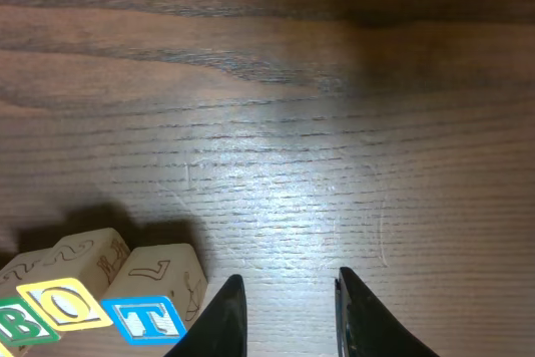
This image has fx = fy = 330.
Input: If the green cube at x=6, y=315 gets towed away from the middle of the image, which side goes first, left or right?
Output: Left.
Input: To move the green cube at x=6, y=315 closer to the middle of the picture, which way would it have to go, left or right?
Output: Right.
